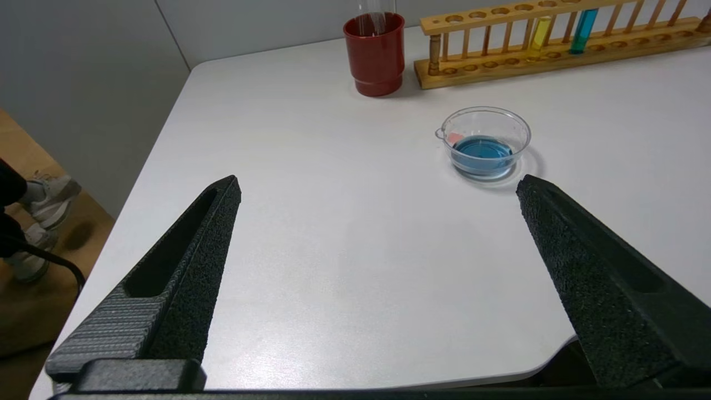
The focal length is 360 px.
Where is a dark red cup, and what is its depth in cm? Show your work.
Position in the image: (376, 57)
Edges: (349, 57), (403, 53)
Apparent size = √((403 − 349)² + (57 − 53)²) = 54 px
Physical size ≈ 7.2 cm
Depth = focal length × physical size / apparent size = 360 × 7.2 / 54 = 48.0 cm
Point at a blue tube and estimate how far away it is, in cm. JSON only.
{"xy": [584, 29], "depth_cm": 47.0}
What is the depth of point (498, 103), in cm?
45.7
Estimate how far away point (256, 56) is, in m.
0.658
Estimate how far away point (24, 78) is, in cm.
71.1
